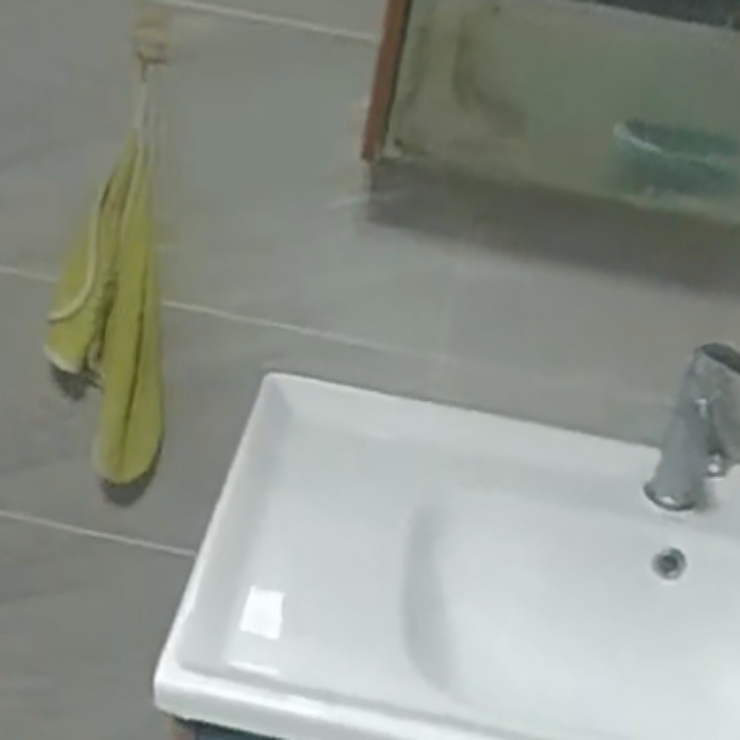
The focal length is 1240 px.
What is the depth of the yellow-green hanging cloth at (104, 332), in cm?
121.8
